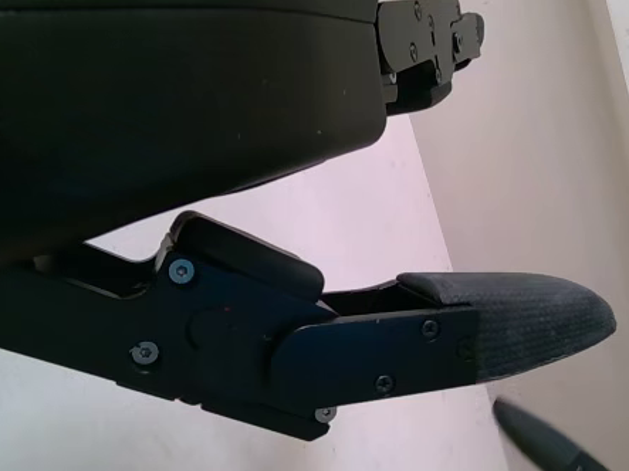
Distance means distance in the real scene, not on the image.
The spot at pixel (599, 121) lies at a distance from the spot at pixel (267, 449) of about 33.1 cm.
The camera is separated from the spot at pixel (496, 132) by 45.0 cm.
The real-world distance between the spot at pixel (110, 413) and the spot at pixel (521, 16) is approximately 39.0 cm.
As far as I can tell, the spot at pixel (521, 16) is 41.4 cm from the camera.
